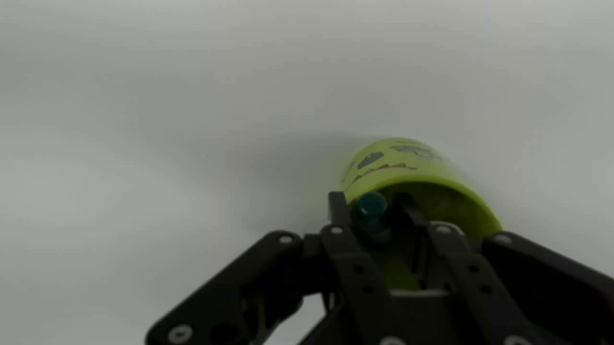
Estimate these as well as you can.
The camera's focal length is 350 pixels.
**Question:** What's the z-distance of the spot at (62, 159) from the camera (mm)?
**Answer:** 293 mm

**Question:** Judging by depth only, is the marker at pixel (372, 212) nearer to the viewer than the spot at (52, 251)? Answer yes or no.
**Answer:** yes

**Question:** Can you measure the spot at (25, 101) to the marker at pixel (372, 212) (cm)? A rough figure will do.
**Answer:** 29 cm

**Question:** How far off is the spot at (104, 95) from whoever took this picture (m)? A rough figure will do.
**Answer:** 0.27 m

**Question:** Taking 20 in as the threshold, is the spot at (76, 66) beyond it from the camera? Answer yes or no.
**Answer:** no

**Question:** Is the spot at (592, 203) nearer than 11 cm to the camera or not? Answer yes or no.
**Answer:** no

